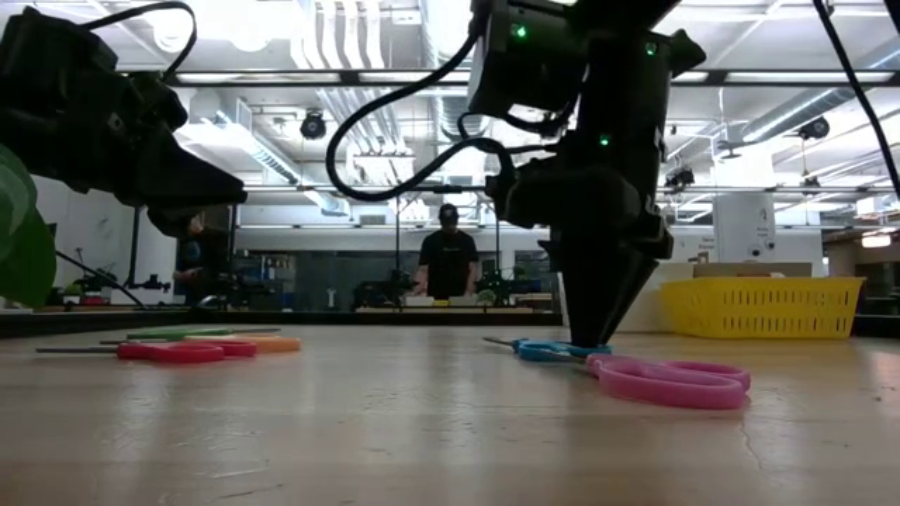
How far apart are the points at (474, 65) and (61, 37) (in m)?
0.358
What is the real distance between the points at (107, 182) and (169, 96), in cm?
9.8
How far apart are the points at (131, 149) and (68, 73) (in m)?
0.108
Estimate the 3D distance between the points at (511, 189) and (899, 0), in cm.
39.4
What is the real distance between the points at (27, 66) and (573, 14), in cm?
43.3
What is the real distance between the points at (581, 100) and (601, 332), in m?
0.152
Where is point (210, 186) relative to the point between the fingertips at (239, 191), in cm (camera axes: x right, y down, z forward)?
-1.5, -0.2, -2.1
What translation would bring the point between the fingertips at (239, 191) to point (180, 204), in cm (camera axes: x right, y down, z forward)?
-5.4, 1.1, 0.1
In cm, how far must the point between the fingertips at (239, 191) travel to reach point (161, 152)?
6.7
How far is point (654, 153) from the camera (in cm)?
28.5
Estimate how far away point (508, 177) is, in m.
0.303
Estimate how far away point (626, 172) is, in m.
0.280
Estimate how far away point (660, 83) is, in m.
0.285
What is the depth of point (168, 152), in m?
0.386
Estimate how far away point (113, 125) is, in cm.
34.5
